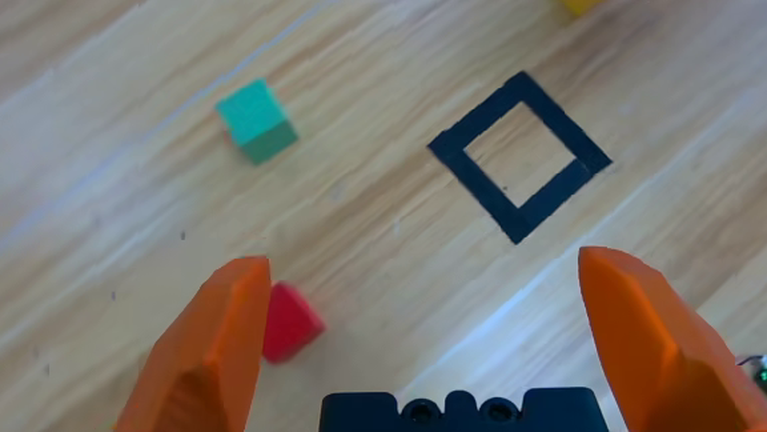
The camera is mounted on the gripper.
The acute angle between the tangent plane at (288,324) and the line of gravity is 88°.
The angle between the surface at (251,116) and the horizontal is 0°.
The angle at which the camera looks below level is 75°.
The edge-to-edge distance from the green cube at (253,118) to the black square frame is 102 millimeters.
